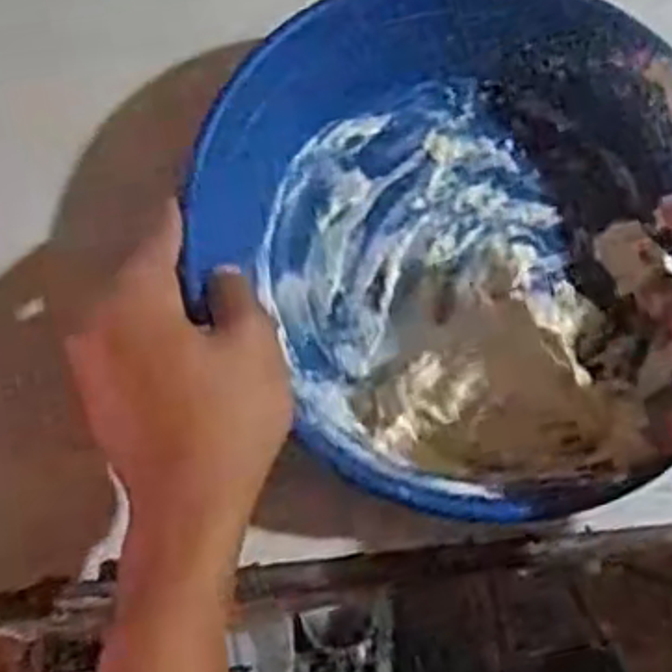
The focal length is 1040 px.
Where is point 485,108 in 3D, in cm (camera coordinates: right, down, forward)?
(8.1, -12.3, 55.4)

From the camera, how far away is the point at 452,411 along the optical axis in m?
0.492

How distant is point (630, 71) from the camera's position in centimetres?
49.9

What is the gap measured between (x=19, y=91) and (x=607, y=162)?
434 millimetres

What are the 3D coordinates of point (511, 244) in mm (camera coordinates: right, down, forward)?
(92, -48, 542)

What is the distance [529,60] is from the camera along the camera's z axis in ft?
1.723

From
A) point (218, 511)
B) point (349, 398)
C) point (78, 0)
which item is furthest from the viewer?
point (78, 0)

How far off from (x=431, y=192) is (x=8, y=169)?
1.151 ft

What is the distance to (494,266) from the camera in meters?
0.537

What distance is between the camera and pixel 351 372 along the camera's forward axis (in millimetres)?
532

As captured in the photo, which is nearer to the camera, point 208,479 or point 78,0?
point 208,479

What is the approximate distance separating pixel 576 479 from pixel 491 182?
16.9 cm

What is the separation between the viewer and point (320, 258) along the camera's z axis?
546 mm

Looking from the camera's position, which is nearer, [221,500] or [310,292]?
[221,500]

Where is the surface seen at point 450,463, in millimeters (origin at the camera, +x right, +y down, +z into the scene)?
(52, 56, 481)

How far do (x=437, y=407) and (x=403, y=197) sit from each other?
11.9 cm

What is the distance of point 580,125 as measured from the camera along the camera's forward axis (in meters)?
0.533

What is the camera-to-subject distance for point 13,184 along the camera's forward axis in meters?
0.751

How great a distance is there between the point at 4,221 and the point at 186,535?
40.6 cm

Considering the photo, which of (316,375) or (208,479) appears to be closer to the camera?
(208,479)

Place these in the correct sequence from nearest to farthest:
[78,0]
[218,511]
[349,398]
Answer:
[218,511]
[349,398]
[78,0]

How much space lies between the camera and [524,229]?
54.4cm

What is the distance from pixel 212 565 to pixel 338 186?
22.4cm
